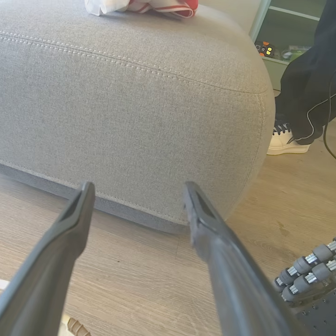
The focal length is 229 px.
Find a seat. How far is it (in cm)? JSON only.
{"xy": [100, 103], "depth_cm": 29.8}
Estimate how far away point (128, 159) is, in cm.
32.8
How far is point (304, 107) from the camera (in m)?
0.758
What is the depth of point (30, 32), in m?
0.304
